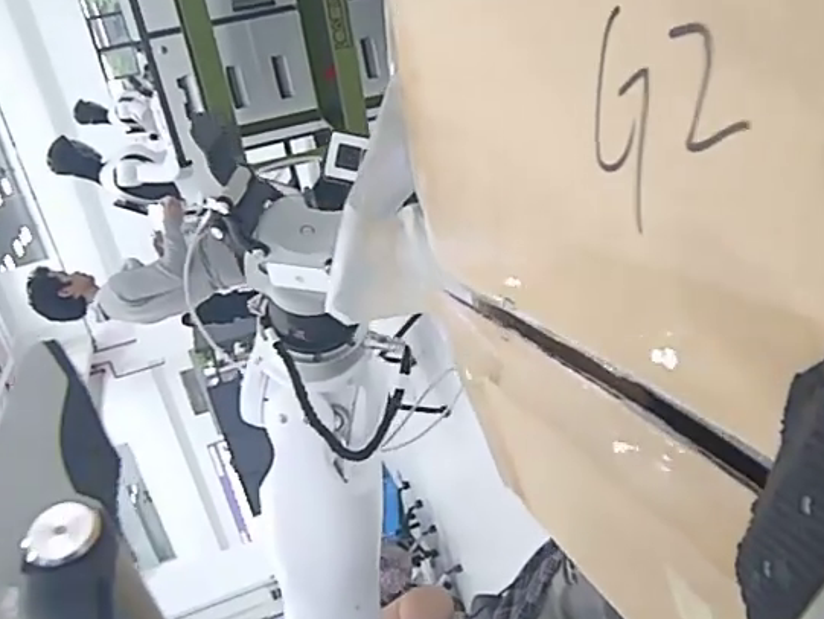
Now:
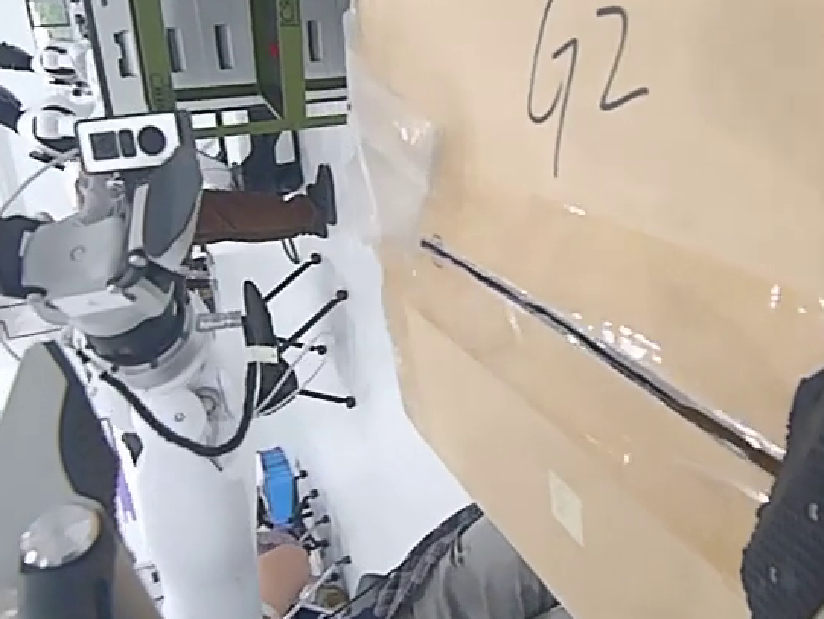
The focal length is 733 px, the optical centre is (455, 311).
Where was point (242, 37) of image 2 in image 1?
[299, 64]
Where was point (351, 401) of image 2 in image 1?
[444, 411]
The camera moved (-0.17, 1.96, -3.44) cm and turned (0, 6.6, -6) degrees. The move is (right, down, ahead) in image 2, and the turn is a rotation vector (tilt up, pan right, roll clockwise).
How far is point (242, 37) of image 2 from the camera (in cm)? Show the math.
Same point in image 1: (299, 64)
Lens distortion: small
Corrected for the turn = (299, 64) rotated by (0, -6.6, 6) degrees = (236, 37)
Shift in x = 236 - 242 = -6 px, too small to triangulate
Estimated depth ≈ 194.7 cm
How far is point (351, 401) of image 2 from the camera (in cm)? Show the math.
Same point in image 1: (444, 411)
Lens distortion: small
Corrected for the turn = (444, 411) rotated by (0, -6.6, 6) degrees = (349, 406)
Shift in y = 406 - 401 = 5 px, too small to triangulate
Estimated depth ≈ 357.1 cm
